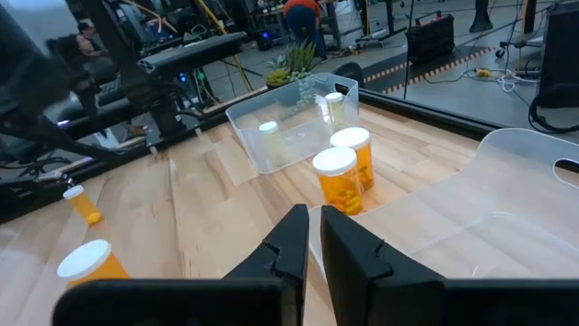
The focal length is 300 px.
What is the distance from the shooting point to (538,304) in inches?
1.41

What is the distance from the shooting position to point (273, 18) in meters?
4.189

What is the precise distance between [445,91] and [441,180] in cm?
257.5

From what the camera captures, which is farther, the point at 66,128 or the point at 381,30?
the point at 381,30

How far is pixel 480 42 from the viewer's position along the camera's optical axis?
3372 mm

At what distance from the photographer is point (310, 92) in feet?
1.933

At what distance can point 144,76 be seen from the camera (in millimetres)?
601

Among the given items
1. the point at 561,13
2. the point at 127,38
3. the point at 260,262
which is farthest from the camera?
the point at 561,13

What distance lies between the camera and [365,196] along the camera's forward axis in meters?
0.341

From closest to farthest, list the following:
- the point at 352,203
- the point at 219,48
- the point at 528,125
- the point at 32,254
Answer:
the point at 352,203
the point at 32,254
the point at 219,48
the point at 528,125

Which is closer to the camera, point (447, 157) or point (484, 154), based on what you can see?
point (484, 154)

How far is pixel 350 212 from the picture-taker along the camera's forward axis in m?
0.319

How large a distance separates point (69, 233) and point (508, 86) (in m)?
2.854

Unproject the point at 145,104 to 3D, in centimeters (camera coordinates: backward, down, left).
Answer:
(-62.8, -12.3, 30.3)

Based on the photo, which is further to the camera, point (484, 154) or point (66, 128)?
point (66, 128)

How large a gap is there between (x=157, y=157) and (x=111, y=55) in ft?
0.705

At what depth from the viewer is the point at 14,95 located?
0.337 meters

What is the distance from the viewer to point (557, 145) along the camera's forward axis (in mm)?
219

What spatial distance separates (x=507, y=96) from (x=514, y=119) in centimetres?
38.2

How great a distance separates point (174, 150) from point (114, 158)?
0.136m

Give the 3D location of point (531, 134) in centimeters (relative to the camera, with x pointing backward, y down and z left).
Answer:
(-22.8, -2.2, -18.6)

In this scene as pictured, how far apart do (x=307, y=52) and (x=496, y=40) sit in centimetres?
362.3

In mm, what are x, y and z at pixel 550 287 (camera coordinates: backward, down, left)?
(-35, 15, -31)
